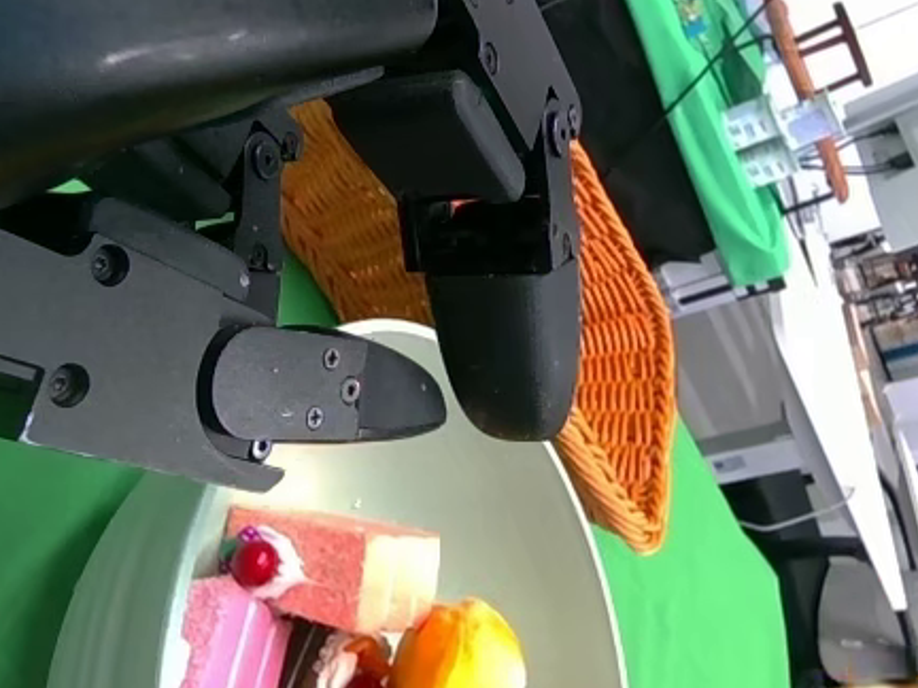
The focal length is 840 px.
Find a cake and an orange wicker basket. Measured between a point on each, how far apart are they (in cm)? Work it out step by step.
Cake: at (347, 574), depth ≈ 25.7 cm
Orange wicker basket: at (632, 440), depth ≈ 45.8 cm
Difference in the image plane ≈ 13.1 cm
Depth difference = 45.8 - 25.7 = 20.1 cm
Total distance = sqrt(difference in the image plane^2 + depth difference^2) = sqrt(13.1^2 + 20.1^2) = 24.0 cm
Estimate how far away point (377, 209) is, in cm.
32.9
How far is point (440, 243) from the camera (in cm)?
15.6
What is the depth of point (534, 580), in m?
0.346
